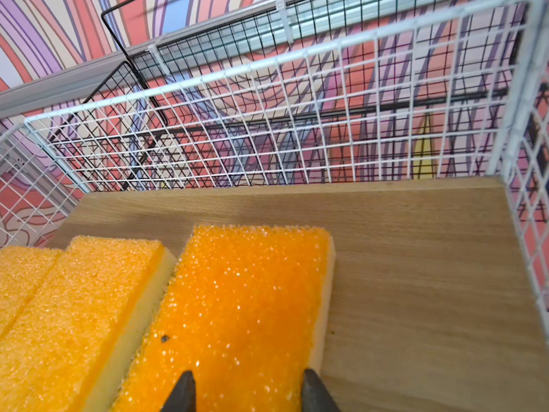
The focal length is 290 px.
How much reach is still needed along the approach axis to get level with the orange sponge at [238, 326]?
17 millimeters

